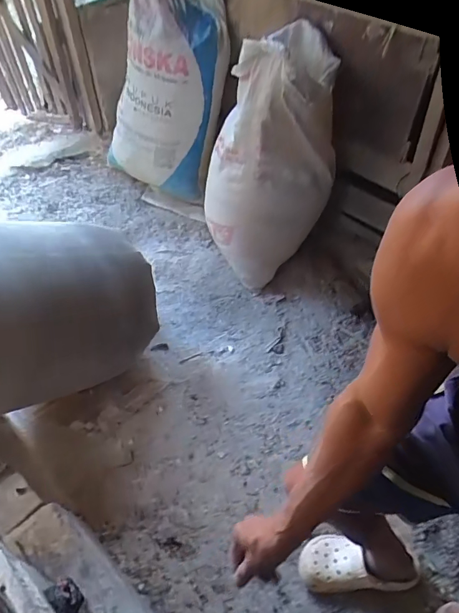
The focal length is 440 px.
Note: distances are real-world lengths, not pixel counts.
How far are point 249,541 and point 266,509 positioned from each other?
1.474 feet

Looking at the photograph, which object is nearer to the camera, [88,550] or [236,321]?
[88,550]

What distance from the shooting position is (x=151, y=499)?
1045 mm

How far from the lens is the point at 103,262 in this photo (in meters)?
1.013

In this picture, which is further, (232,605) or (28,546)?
(232,605)

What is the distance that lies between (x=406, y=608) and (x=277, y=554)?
525 millimetres

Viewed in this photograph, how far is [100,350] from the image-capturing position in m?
1.015

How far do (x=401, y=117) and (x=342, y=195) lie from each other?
0.344m

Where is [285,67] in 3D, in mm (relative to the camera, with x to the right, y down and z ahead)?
(128, -547, 1013)

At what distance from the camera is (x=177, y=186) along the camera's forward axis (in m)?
1.663

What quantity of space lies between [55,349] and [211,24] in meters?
1.138

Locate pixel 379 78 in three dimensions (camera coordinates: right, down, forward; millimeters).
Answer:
(388, -587, 1145)

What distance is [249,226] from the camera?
1.364 metres

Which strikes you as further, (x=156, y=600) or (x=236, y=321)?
(x=236, y=321)

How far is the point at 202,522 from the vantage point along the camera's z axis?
1.013 m

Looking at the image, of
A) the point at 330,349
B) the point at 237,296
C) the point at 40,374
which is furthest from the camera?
the point at 237,296

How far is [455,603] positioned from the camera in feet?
2.965

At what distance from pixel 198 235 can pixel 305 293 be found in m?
0.470

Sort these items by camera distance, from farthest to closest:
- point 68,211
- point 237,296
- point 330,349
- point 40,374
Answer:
point 68,211 > point 237,296 > point 330,349 > point 40,374

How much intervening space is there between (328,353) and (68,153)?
4.639ft

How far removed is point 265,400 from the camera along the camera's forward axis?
1202 millimetres

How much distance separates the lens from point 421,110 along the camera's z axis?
1.213m

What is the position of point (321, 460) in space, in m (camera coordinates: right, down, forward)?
(0.107, 0.179, 0.515)
